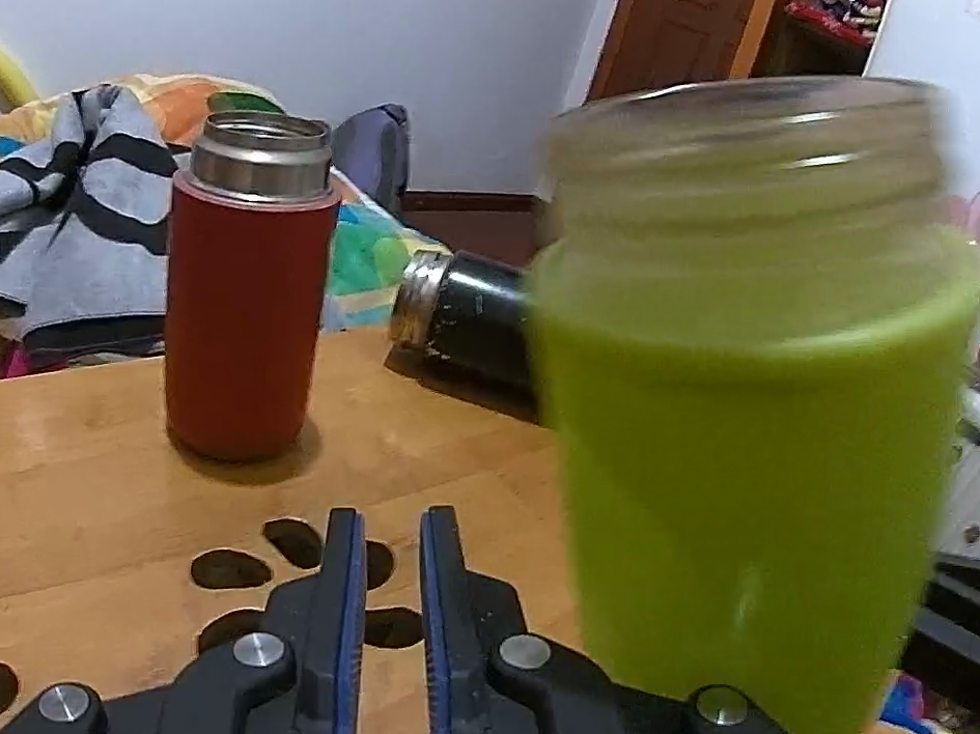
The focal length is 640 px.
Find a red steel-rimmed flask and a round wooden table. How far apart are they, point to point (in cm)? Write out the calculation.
Red steel-rimmed flask: pixel (249, 289), depth ≈ 20.7 cm
Round wooden table: pixel (67, 517), depth ≈ 20.2 cm
Difference in the image plane ≈ 10.5 cm
Depth difference = 20.7 - 20.2 = 0.5 cm
Distance = √(difference in the image plane² + depth difference²) = √(10.5² + 0.5²) = 10.5 cm
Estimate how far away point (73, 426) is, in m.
0.24
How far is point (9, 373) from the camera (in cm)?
37.9
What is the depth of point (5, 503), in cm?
19.8
